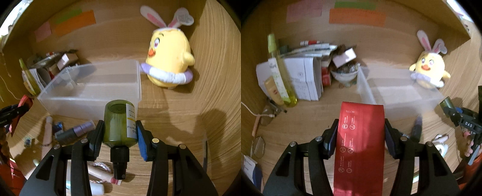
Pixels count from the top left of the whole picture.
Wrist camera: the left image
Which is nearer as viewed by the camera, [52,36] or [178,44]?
[178,44]

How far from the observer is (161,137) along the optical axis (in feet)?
0.525

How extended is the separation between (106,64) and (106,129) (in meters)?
0.218

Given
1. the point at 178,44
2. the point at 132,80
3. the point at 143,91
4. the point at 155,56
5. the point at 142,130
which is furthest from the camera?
the point at 132,80

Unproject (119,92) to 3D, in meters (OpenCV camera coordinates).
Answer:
(0.002, -0.021, 0.270)

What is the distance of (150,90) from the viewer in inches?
10.40

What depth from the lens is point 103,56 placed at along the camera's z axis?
1.168 ft

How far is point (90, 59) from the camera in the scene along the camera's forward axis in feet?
1.212

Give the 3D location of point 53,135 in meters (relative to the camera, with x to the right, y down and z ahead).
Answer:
(-0.162, 0.087, 0.176)

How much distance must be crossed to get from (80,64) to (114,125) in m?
0.395

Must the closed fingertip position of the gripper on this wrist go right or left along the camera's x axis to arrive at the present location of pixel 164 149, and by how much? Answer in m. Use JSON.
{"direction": "right", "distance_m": 0.036}

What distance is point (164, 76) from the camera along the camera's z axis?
0.180 metres

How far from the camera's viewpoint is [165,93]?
247mm

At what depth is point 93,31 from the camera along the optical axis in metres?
0.279

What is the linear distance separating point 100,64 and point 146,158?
26.7cm

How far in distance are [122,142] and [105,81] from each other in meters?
0.253

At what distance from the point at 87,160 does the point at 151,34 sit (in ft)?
1.229

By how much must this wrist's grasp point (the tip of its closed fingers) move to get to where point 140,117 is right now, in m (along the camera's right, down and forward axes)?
(0.047, 0.002, 0.073)

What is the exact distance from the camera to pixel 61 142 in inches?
5.96

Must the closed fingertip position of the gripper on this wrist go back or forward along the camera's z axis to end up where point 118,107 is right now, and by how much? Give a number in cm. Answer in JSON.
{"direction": "back", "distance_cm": 2.1}

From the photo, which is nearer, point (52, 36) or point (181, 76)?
point (181, 76)

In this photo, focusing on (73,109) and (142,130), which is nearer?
(142,130)

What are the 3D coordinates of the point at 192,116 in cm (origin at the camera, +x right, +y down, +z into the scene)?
(18.2, 4.0, 17.7)

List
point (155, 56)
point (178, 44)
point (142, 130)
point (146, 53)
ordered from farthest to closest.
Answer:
point (146, 53) > point (155, 56) > point (178, 44) > point (142, 130)

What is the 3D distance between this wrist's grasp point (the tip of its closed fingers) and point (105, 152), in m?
0.072

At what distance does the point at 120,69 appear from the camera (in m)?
0.272

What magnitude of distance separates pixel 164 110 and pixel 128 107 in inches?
5.39
